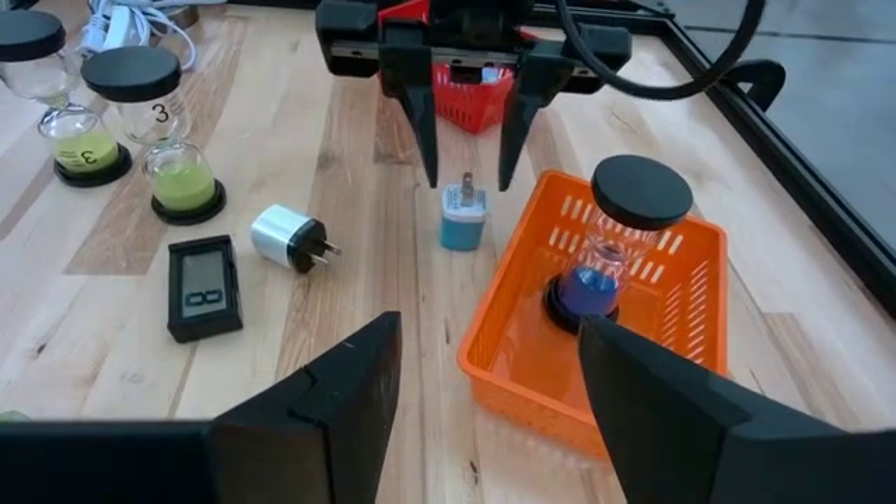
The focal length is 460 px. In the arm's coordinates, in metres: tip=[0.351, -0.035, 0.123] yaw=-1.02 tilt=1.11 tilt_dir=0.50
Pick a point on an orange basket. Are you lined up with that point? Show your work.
Orange basket: at (518, 356)
Going straight down, the gripper lands at: (439, 499)
Offset right in the image ~ 0.044 m
Offset up in the image ~ 0.076 m
Image right, in the arm's axes = (cos(yaw), sin(yaw)) = (cos(-1.02), sin(-1.02)) = (0.523, -0.852)
Image up, in the arm's axes = (-sin(yaw), cos(yaw)) = (0.852, 0.523)
Move = offset right * image right + offset up * image up = 0.044 * (0.523, -0.852) + 0.076 * (0.852, 0.523) = (0.088, 0.002) m
Goal = tip + move = (0.351, -0.035) + (0.088, 0.002) = (0.439, -0.033) m
Length of the move = sqrt(0.088**2 + 0.002**2) = 0.088 m
Lined up (within 0.02 m)? 0.088 >= 0.02, so no
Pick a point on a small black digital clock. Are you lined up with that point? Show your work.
Small black digital clock: at (203, 286)
Going straight down, the gripper lands at: (439, 499)
Offset right in the image ~ -0.137 m
Offset up in the image ~ 0.103 m
Image right, in the arm's axes = (cos(yaw), sin(yaw)) = (cos(-1.02), sin(-1.02)) = (0.523, -0.852)
Image up, in the arm's axes = (-sin(yaw), cos(yaw)) = (0.852, 0.523)
Move = offset right * image right + offset up * image up = -0.137 * (0.523, -0.852) + 0.103 * (0.852, 0.523) = (0.016, 0.171) m
Goal = tip + move = (0.351, -0.035) + (0.016, 0.171) = (0.367, 0.136) m
Length of the move = sqrt(0.016**2 + 0.171**2) = 0.172 m
Lined up (within 0.02 m)? 0.172 >= 0.02, so no
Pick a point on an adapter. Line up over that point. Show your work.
Adapter: at (290, 242)
Going straight down, the gripper lands at: (439, 499)
Offset right in the image ~ -0.092 m
Offset up in the image ~ 0.126 m
Image right, in the arm's axes = (cos(yaw), sin(yaw)) = (cos(-1.02), sin(-1.02)) = (0.523, -0.852)
Image up, in the arm's axes = (-sin(yaw), cos(yaw)) = (0.852, 0.523)
Move = offset right * image right + offset up * image up = -0.092 * (0.523, -0.852) + 0.126 * (0.852, 0.523) = (0.059, 0.144) m
Goal = tip + move = (0.351, -0.035) + (0.059, 0.144) = (0.410, 0.109) m
Length of the move = sqrt(0.059**2 + 0.144**2) = 0.156 m
Already lined up (within 0.02 m)? 0.156 >= 0.02, so no
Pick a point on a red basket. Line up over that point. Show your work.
Red basket: at (468, 102)
Going straight down, the gripper lands at: (439, 499)
Offset right in the image ~ 0.017 m
Offset up in the image ~ 0.293 m
Image right, in the arm's axes = (cos(yaw), sin(yaw)) = (cos(-1.02), sin(-1.02)) = (0.523, -0.852)
Image up, in the arm's axes = (-sin(yaw), cos(yaw)) = (0.852, 0.523)
Move = offset right * image right + offset up * image up = 0.017 * (0.523, -0.852) + 0.293 * (0.852, 0.523) = (0.259, 0.139) m
Goal = tip + move = (0.351, -0.035) + (0.259, 0.139) = (0.610, 0.104) m
Length of the move = sqrt(0.259**2 + 0.139**2) = 0.294 m
Already lined up (within 0.02 m)? 0.294 >= 0.02, so no
